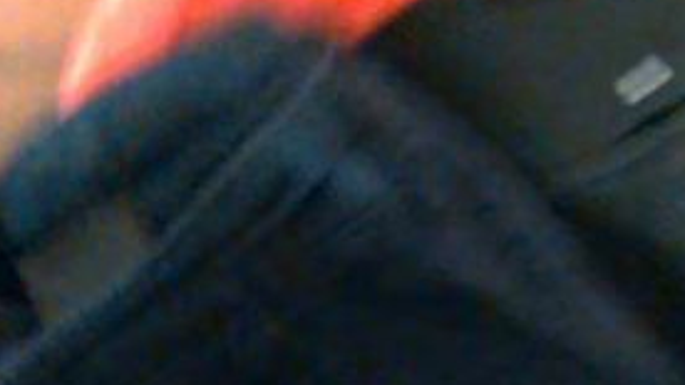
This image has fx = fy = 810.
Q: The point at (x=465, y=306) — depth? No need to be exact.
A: 23 centimetres
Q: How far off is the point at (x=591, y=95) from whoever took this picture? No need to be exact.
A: 25 centimetres
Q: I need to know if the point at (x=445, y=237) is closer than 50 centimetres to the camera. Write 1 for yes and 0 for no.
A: 1
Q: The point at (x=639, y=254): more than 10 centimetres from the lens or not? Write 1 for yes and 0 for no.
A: 1
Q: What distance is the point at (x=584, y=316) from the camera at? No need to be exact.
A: 23 centimetres
